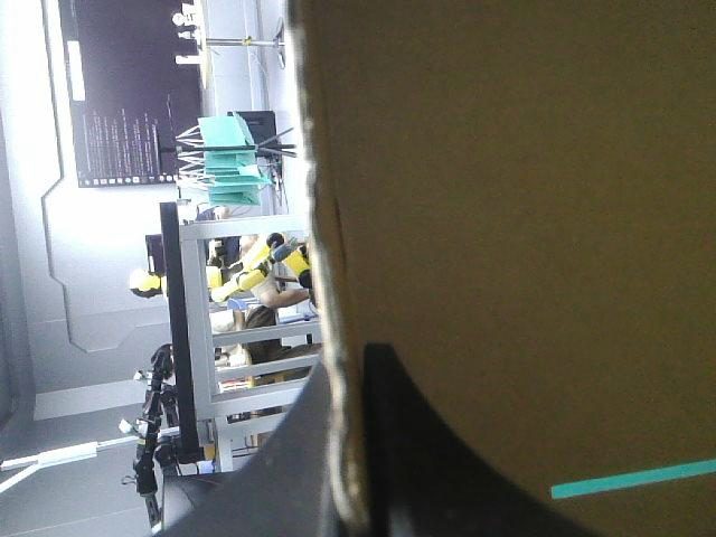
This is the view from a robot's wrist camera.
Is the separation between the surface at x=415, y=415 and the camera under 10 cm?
yep

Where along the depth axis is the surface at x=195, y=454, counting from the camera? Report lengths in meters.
approximately 2.00 m

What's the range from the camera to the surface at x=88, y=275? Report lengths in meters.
approximately 5.95 m

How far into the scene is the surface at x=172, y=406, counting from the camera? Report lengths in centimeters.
approximately 254 cm

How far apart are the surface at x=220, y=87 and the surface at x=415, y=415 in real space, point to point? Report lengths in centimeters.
approximately 616 cm

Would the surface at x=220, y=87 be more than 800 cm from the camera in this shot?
nope

